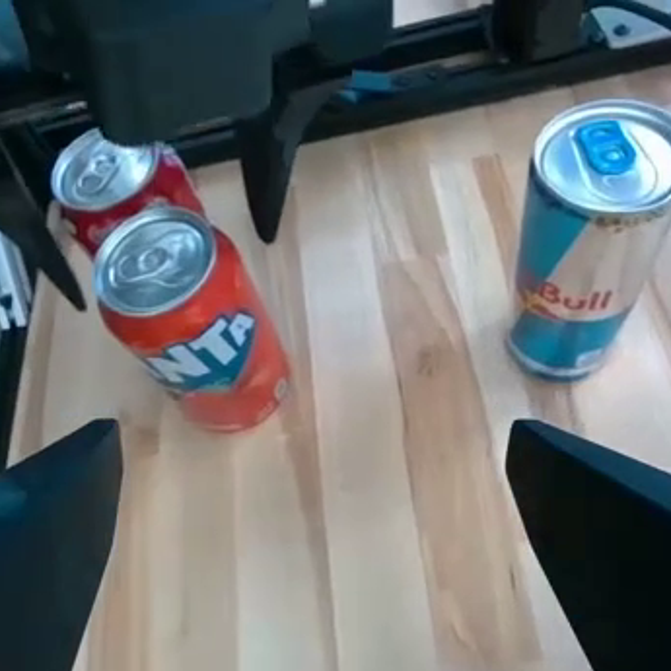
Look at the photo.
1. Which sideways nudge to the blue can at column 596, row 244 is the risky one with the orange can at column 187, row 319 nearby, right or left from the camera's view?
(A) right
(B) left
B
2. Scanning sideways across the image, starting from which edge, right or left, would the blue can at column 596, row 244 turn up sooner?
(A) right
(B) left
A
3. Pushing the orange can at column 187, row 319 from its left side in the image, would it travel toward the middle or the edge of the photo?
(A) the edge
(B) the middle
B
